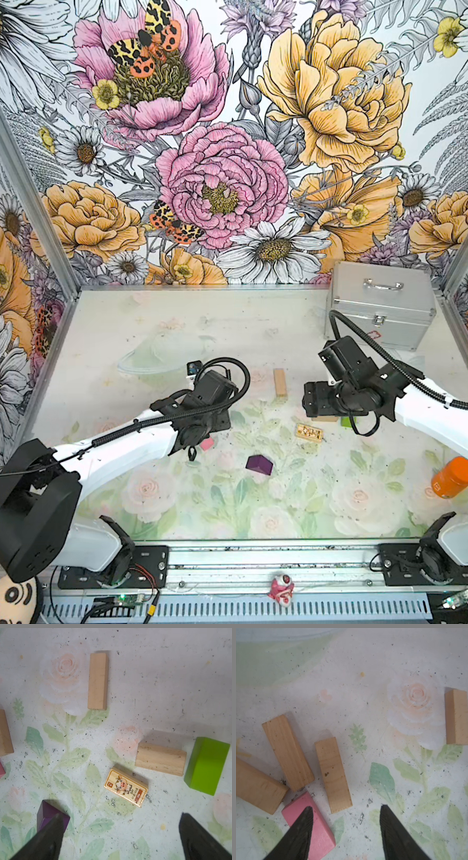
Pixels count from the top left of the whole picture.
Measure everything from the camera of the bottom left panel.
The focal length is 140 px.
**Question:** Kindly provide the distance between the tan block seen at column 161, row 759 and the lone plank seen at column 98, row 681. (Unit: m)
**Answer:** Looks like 0.136 meters.

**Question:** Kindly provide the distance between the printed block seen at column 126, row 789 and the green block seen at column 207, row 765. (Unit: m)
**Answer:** Looks like 0.108 meters.

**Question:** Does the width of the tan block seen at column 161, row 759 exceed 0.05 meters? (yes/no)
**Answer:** No

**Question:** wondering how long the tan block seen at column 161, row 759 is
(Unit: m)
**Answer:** It's 0.059 meters long.

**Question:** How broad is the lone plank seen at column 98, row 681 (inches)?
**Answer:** I'd say 1.1 inches.

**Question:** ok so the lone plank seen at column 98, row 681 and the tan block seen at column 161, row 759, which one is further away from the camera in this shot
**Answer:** The lone plank is more distant.

